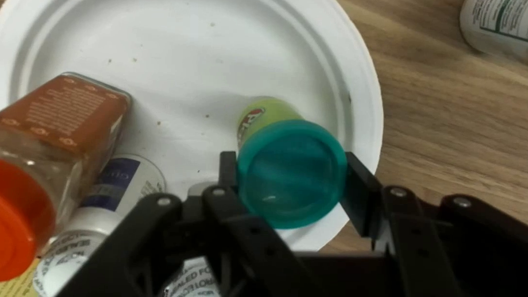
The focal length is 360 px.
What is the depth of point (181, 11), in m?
0.186
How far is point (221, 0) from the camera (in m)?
0.180
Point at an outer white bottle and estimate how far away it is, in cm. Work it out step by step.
Pixel: (130, 179)
Endpoints: (34, 273), (151, 162)
Span in the image = √((151 - 34)² + (273 - 162)²) = 161 px
Physical span ≈ 8.5 cm
Depth = focal length × physical span / span in the image = 360 × 8.5 / 161 = 19.0 cm
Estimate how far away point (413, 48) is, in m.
0.187
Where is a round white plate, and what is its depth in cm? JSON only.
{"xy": [205, 27], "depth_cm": 18.8}
